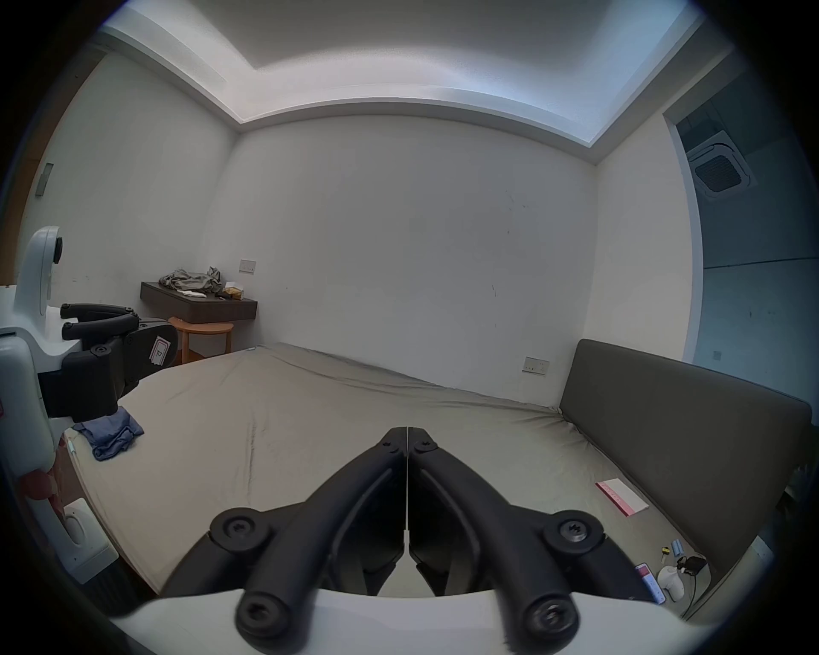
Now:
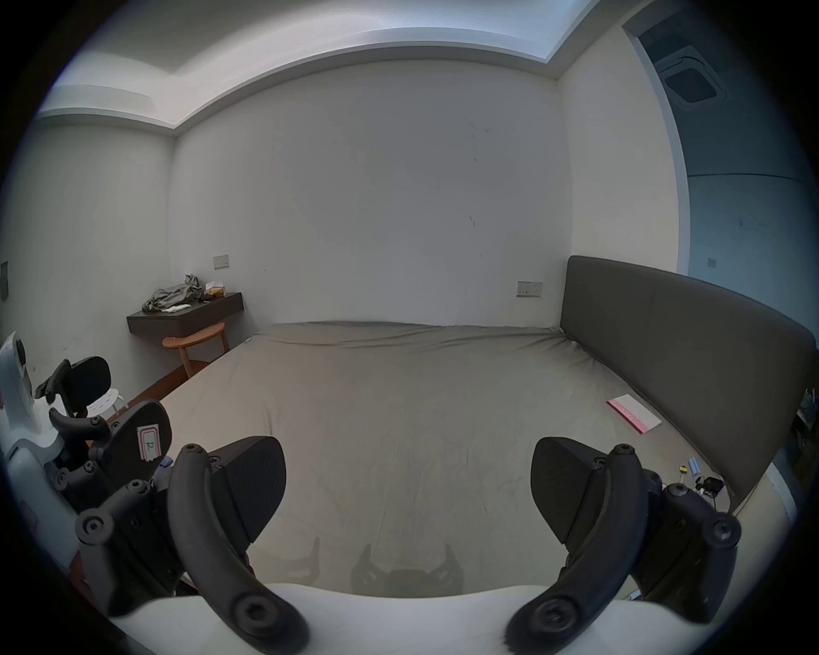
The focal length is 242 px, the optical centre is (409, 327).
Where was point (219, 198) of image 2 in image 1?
[263, 206]
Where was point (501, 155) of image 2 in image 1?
[532, 233]
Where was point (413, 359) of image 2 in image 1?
[409, 411]
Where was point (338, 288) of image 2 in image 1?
[352, 325]
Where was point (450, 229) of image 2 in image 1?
[471, 295]
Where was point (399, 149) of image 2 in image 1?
[441, 209]
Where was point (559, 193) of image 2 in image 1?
[580, 277]
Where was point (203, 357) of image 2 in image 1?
[202, 350]
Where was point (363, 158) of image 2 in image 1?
[406, 209]
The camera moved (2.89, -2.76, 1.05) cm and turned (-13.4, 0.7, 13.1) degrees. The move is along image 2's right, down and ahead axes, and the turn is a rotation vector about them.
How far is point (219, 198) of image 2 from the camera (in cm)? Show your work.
Match in image 1: (263, 206)
Lens distortion: too large to triangulate
Estimated depth ≈ 127.7 cm
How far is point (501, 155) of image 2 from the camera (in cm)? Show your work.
Match in image 1: (532, 233)
Lens distortion: too large to triangulate
Estimated depth ≈ 115.3 cm
